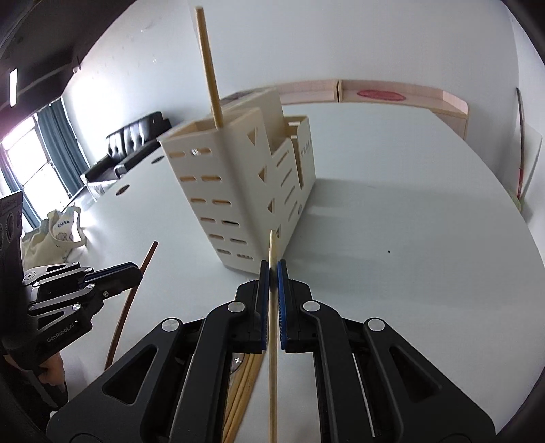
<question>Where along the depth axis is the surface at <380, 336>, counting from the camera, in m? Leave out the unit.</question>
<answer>0.062</answer>
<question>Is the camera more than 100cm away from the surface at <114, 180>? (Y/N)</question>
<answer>Y.</answer>
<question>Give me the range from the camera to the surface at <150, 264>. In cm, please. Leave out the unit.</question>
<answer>28.0</answer>
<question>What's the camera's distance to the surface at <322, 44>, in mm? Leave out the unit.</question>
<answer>1031</answer>
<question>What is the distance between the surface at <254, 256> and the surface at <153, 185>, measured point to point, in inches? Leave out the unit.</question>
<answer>17.4</answer>
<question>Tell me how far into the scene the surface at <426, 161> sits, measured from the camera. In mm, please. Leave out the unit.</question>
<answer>351</answer>
